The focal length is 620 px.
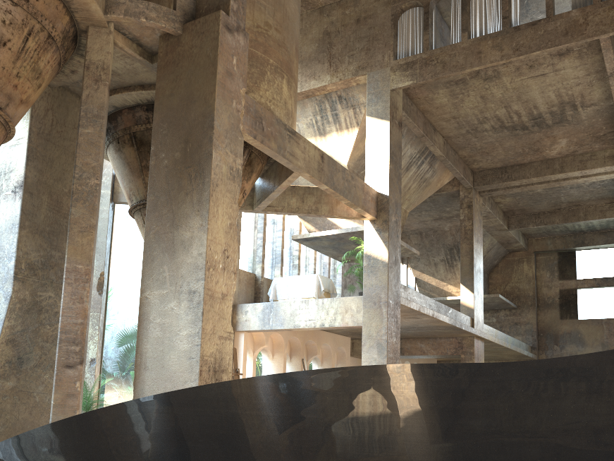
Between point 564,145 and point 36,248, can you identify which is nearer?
point 36,248

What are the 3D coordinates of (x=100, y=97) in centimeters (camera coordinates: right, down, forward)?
(-272, -174, 836)

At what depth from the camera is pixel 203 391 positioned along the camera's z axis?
119cm

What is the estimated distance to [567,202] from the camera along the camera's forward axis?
78.5 feet

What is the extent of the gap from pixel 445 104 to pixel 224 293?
1099 cm

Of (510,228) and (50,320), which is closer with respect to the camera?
(50,320)

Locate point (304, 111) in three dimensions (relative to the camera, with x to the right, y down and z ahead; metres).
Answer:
(-0.06, -3.09, 16.89)

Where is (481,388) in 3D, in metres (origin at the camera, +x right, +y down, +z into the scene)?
(0.27, 0.24, 0.94)

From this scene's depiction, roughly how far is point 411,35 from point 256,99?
620cm

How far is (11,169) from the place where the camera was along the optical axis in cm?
975

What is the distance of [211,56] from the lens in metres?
8.32

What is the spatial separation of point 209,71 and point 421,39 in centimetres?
839

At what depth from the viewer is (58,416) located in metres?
7.17

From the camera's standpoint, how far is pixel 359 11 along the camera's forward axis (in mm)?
16047

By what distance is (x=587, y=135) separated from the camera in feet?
60.2

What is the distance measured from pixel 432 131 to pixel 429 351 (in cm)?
716

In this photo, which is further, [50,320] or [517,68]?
[517,68]

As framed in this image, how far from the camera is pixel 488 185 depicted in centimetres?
2086

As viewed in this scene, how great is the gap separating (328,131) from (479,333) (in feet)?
26.7

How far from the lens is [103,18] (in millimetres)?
8433

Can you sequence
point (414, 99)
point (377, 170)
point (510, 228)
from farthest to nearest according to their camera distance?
1. point (510, 228)
2. point (414, 99)
3. point (377, 170)

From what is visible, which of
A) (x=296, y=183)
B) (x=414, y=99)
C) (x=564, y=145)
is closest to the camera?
(x=414, y=99)

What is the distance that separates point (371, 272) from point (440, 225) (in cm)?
1201
